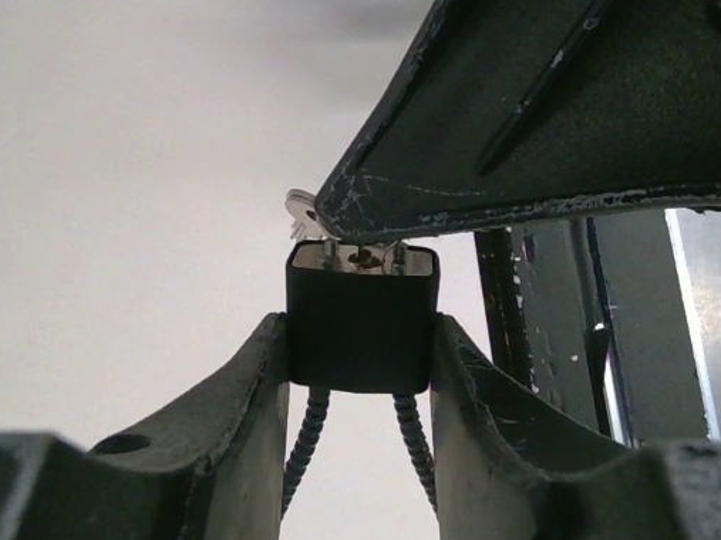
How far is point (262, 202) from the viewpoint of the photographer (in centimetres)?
34.7

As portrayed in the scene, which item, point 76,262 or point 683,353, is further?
point 683,353

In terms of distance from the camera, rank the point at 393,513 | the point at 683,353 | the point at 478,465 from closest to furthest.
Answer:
the point at 478,465
the point at 393,513
the point at 683,353

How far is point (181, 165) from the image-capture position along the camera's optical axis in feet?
1.111

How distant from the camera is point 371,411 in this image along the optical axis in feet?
1.143

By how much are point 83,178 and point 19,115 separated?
4.6 centimetres

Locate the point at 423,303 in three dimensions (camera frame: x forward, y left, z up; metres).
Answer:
(0.131, -0.013, -0.007)

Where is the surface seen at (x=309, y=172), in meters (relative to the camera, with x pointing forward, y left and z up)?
(0.356, 0.030, 0.057)

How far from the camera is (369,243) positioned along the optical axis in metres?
0.132

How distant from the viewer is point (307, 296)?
133 mm

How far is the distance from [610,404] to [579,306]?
64mm

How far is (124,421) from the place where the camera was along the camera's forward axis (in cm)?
31.7

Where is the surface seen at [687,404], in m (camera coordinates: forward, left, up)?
(0.392, -0.212, -0.087)

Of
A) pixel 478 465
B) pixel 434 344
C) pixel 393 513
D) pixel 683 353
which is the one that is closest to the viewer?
pixel 478 465

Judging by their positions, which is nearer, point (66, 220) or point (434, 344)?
point (434, 344)

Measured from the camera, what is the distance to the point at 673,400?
15.35 inches

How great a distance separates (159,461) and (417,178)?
0.243 ft

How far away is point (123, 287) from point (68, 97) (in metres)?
0.107

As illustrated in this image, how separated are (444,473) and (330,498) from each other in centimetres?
24.5

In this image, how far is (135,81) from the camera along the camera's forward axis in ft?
1.110

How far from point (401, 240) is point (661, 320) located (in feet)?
1.086

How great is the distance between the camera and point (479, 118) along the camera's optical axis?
11.2 centimetres
